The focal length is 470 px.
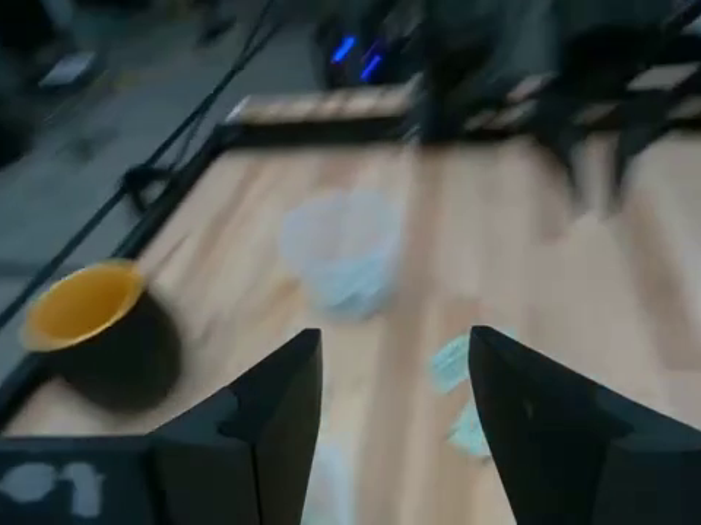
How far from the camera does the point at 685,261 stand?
1.425ft

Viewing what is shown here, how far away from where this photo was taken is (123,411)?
0.38 metres

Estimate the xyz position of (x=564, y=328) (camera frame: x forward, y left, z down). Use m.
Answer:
(0.402, -0.184, 0.057)

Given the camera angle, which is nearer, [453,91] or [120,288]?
[120,288]

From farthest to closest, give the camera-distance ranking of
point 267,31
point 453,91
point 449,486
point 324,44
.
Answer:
point 267,31, point 324,44, point 453,91, point 449,486

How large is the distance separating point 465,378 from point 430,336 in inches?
2.08

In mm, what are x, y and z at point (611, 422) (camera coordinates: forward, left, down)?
(62, -35, 21)

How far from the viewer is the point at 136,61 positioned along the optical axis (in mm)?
4054

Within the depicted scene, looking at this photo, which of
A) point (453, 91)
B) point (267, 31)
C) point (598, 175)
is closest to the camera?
point (598, 175)

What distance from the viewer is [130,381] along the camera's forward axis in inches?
14.17

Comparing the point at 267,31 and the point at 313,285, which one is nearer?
the point at 313,285

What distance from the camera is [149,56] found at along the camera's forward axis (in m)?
4.14

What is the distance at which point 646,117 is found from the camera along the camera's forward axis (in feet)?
1.00

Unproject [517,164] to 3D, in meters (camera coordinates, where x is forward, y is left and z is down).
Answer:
(0.601, -0.214, -0.126)

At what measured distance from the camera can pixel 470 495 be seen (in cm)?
31.3

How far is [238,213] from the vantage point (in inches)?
24.36

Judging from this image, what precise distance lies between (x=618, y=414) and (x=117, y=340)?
1.137ft

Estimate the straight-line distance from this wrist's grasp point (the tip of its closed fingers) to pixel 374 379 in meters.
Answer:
0.30

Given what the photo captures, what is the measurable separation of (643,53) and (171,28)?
5220 mm

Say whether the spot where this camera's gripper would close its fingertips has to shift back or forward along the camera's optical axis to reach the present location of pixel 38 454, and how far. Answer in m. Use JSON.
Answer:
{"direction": "back", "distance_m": 0.073}

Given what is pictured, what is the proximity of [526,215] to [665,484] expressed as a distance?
0.51 meters

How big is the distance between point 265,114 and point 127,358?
55.5 cm

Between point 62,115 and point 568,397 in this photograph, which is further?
point 62,115

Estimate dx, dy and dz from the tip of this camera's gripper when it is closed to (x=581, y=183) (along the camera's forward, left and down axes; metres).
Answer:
(0.205, -0.144, -0.073)

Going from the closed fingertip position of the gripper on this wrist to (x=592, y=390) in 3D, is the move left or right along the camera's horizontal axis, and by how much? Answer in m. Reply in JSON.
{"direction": "right", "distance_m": 0.026}

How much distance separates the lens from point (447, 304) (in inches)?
17.52
